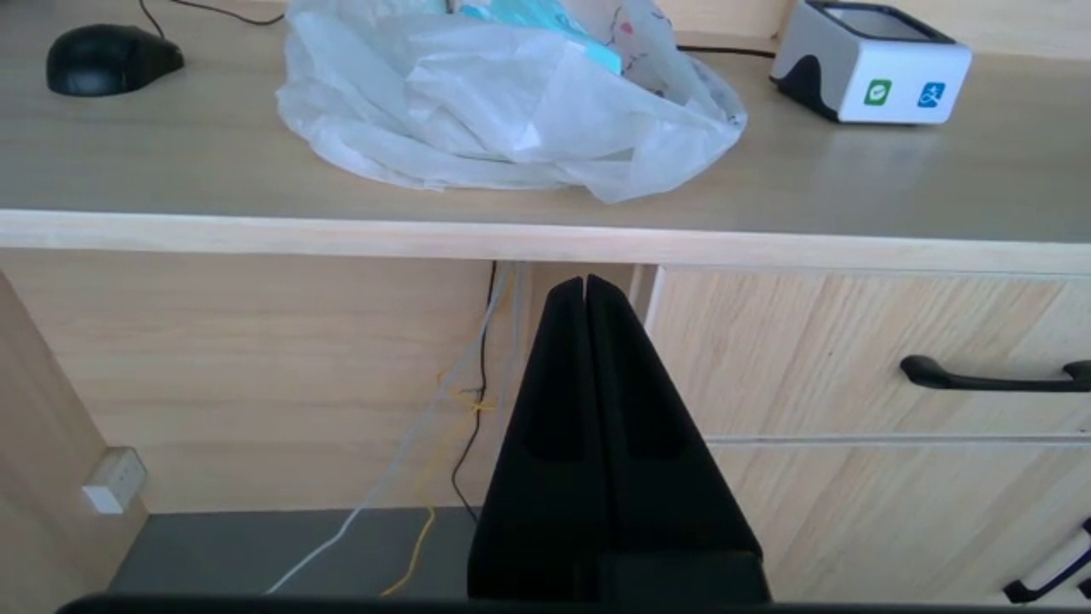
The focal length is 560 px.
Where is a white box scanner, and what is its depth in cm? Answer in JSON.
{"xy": [870, 67], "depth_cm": 38.2}
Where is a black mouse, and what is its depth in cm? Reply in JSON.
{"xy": [108, 58], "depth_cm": 36.4}
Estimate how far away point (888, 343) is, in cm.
32.6
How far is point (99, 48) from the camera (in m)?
0.364
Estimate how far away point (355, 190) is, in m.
0.281
